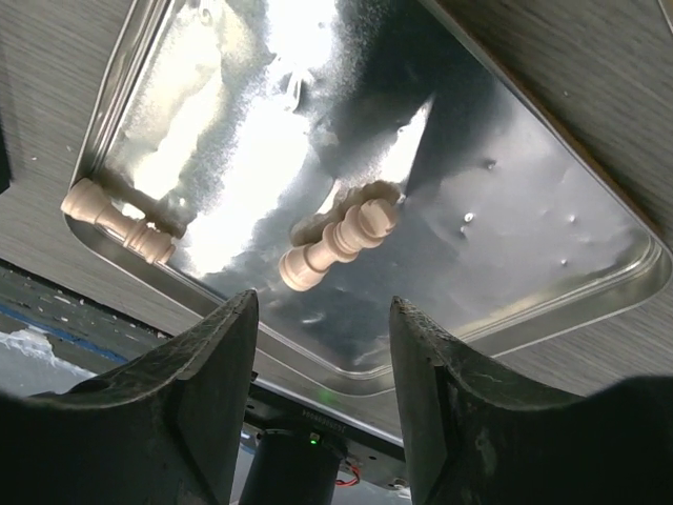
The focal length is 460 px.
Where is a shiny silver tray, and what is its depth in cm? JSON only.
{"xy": [279, 102], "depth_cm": 14.8}
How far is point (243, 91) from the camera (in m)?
0.147
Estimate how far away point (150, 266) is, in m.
0.233
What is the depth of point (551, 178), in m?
0.144
